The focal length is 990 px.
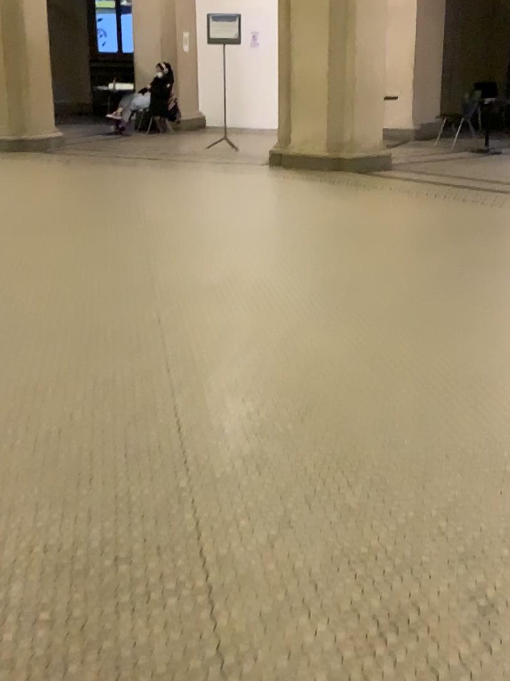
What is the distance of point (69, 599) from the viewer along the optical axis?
2579 mm

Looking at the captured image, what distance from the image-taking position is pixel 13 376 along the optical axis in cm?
426

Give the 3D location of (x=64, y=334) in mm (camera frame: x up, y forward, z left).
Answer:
(27, 4810, 910)

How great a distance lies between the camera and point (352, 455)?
3.43m

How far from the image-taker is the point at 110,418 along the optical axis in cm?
381

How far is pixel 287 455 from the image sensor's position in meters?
3.45

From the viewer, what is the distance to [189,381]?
419 cm

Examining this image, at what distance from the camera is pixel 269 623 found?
8.07 ft

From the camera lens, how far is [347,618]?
2.47 m

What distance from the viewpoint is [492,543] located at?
9.26 ft
